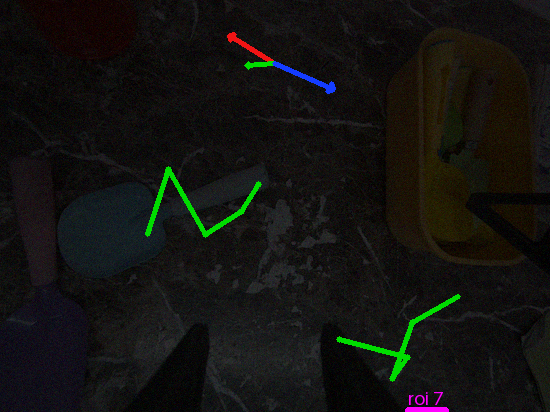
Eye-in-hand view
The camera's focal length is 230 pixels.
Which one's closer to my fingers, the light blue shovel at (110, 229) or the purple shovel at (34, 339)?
the light blue shovel
